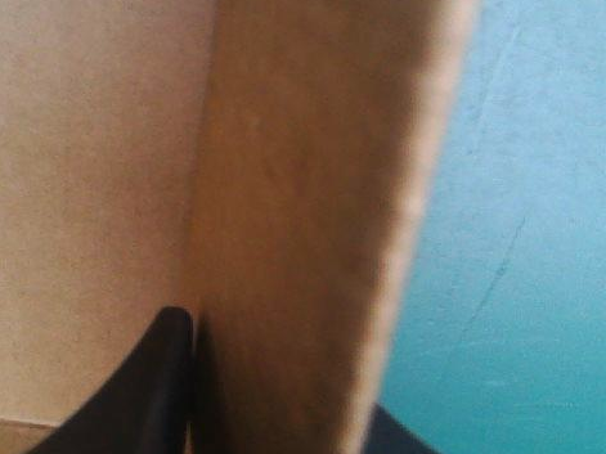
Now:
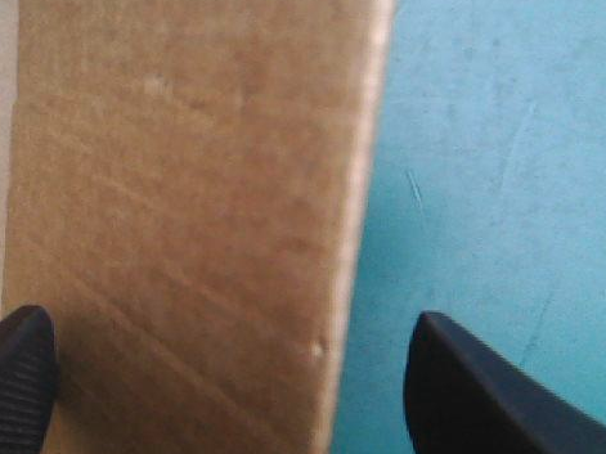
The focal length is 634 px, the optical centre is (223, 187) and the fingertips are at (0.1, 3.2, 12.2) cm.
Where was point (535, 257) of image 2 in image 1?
[509, 185]
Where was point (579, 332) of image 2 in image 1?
[548, 257]
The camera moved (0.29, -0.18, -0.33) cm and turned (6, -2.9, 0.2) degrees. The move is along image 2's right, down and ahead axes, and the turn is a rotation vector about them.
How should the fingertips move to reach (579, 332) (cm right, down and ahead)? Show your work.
In image 1: (548, 257)
Lens distortion: small, but there's too little parallax to triangulate reliably
Depth by eye ≈ 17.5 cm
Right of the camera = (x - centre x) × depth / focal length = (579 - 223) × 17.5 / 634 = 9.8 cm
Down from the camera = (y - centre y) × depth / focal length = (332 - 187) × 17.5 / 634 = 4.0 cm
From the fingertips = (right, down, depth) - fingertips = (9.8, 4.0, 17.5) - (0.1, 3.2, 12.2) = (9.7, 0.8, 5.3) cm
Would the fingertips close on that exact spot? no
